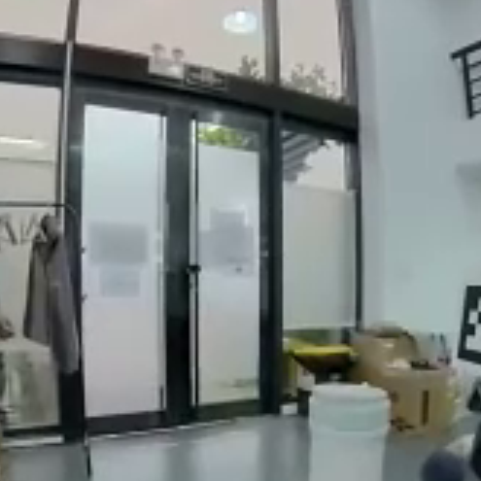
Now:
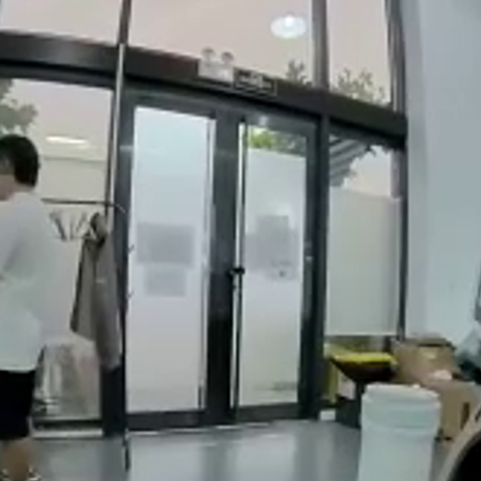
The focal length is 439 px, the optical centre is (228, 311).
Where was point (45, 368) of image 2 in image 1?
[3, 376]
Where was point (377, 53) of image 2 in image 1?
[329, 47]
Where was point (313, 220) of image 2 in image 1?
[268, 215]
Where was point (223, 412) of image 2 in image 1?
[184, 412]
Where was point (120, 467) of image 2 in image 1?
[83, 473]
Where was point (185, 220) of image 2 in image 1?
[138, 218]
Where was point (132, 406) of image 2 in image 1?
[92, 410]
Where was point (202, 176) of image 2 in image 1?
[154, 174]
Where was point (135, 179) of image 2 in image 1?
[86, 178]
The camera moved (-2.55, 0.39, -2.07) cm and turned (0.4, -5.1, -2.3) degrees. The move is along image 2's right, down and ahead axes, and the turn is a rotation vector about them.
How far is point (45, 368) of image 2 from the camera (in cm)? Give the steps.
Same point in image 1: (3, 376)
Lens distortion: too large to triangulate
Depth ~ 277.1 cm
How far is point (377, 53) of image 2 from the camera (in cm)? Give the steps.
Same point in image 1: (329, 47)
Lens distortion: too large to triangulate
Depth ~ 361.6 cm
